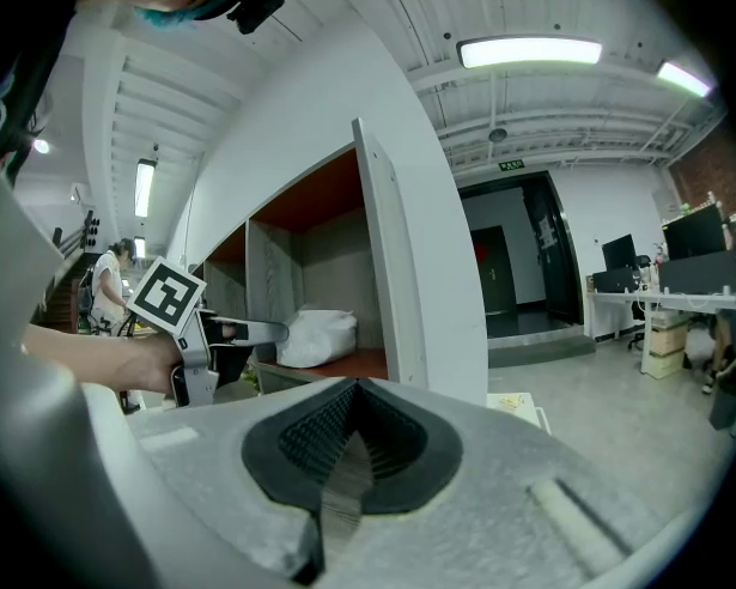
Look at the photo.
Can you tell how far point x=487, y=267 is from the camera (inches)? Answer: Approximately 122.1 inches.
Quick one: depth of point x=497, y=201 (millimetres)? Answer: It's 2701 millimetres away.
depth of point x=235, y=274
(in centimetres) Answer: Roughly 50.3 centimetres.
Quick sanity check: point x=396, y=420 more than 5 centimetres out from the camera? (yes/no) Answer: yes
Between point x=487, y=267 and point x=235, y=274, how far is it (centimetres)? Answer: About 379.5 centimetres, straight-line.
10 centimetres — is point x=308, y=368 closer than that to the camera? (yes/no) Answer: no
